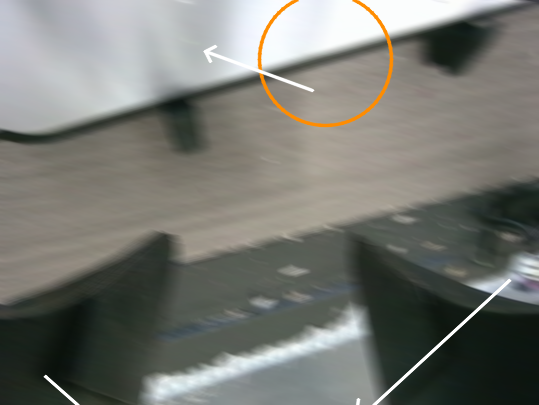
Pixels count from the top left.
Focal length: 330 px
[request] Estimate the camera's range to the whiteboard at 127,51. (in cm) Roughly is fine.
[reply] 11 cm
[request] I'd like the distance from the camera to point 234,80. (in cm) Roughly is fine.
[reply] 14 cm
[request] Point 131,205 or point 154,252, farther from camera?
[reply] point 131,205
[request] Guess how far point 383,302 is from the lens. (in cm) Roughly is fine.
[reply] 11 cm
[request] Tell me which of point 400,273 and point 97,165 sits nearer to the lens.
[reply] point 400,273
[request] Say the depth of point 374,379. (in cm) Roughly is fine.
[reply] 35 cm
